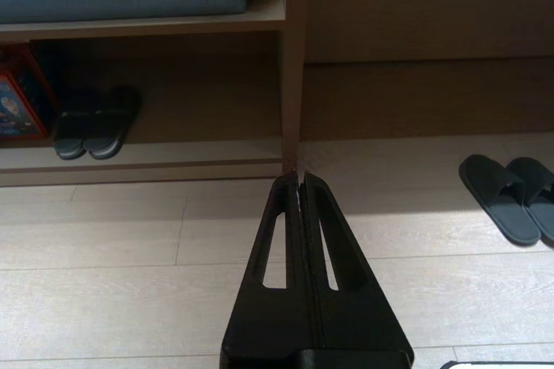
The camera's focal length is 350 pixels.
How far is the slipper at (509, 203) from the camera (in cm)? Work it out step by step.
True size ≈ 26.4 cm
Endpoints: (471, 155), (538, 239)
Apparent size = √((538 - 471)² + (239 - 155)²) = 107 px
Distance from the camera = focal length · true size / apparent size = 350 · 26.4 / 107 = 86.4 cm
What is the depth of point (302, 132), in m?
1.056
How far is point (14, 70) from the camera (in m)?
0.843
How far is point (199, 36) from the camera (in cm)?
114.9
